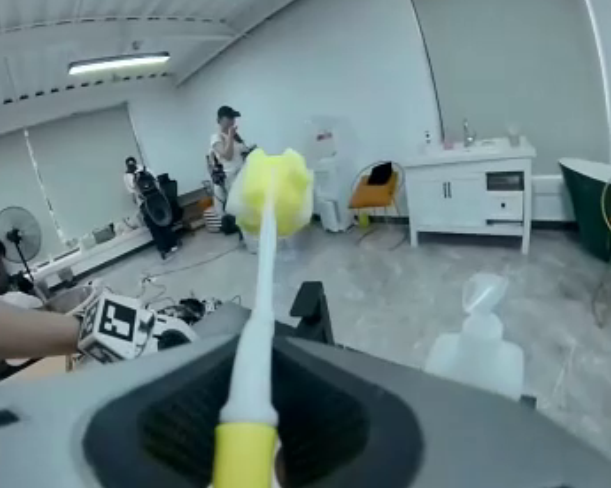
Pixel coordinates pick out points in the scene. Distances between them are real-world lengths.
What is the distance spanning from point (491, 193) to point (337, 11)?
228.7 centimetres

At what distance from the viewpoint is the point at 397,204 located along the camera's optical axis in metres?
2.765

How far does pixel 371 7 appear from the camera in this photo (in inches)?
78.99

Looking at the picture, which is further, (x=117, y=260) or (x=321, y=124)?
(x=117, y=260)

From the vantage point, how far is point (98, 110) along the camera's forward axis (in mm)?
3130

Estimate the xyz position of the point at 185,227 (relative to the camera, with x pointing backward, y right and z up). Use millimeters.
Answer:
(-4296, -2066, 260)

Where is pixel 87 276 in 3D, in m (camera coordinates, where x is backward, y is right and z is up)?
(-3.305, -3.282, -0.603)

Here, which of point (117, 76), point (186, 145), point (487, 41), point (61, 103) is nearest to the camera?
point (487, 41)

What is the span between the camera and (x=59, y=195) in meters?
2.940

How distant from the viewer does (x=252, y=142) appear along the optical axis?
3.692m

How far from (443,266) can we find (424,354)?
2.922 ft

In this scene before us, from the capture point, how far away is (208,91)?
3.707 m

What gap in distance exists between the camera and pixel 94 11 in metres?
1.384

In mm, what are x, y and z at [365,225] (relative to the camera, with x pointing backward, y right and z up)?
(-3079, 695, 206)

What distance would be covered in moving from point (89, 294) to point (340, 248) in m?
2.442

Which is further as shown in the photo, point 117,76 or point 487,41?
point 117,76

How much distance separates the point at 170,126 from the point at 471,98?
4.487m

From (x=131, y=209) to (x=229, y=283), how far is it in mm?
2744

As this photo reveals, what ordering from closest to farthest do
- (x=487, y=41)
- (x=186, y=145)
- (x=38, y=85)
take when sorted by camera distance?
(x=487, y=41) → (x=38, y=85) → (x=186, y=145)

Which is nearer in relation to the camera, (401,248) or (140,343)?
(140,343)

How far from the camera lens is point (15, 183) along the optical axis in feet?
7.829

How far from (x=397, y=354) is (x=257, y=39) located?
3.651 metres

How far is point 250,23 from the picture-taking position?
2.512m
